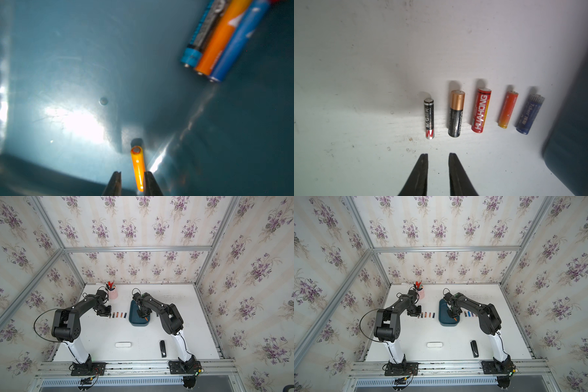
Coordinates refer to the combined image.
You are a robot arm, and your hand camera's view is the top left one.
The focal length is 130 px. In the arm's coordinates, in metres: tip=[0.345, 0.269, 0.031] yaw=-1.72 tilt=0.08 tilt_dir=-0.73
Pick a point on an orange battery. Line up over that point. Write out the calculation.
Orange battery: at (137, 164)
Spot straight below the gripper: (128, 158)
Error right in the picture: about 0.007 m
Error up in the picture: about -0.002 m
Picture right, in the arm's axes = (cos(yaw), sin(yaw)) = (cos(-1.72), sin(-1.72)) = (-0.149, -0.989)
Picture up, in the arm's axes = (-sin(yaw), cos(yaw)) = (0.989, -0.149)
Move = error right * picture right + error up * picture up = 0.007 * (-0.149, -0.989) + (-0.002) * (0.989, -0.149) = (-0.003, -0.007) m
New position = tip + move = (0.345, 0.269) + (-0.003, -0.007) = (0.342, 0.262) m
Length of the move = sqrt((-0.003)^2 + (-0.007)^2) = 0.008 m
Lined up to begin with (within 0.02 m)? 0.008 < 0.02, so yes
